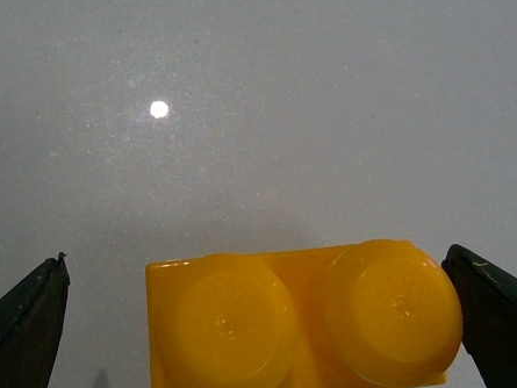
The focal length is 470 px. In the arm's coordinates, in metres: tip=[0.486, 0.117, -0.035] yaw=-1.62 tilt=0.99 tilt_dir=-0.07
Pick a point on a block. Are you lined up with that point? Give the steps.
Block: pixel (361, 317)
Where the gripper would land if it went straight down: (242, 250)
Gap right in the image: about 0.019 m
Gap up in the image: about -0.016 m
Image right, in the arm's axes = (cos(yaw), sin(yaw)) = (cos(-1.62), sin(-1.62)) = (-0.049, -0.999)
Image up, in the arm's axes = (-sin(yaw), cos(yaw)) = (0.999, -0.049)
Move = gap right * image right + gap up * image up = 0.019 * (-0.049, -0.999) + (-0.016) * (0.999, -0.049) = (-0.017, -0.018) m
New position = tip + move = (0.486, 0.117) + (-0.017, -0.018) = (0.469, 0.099) m
Distance to move = sqrt((-0.017)^2 + (-0.018)^2) = 0.025 m
Lined up (within 0.02 m)? 0.025 >= 0.02, so no
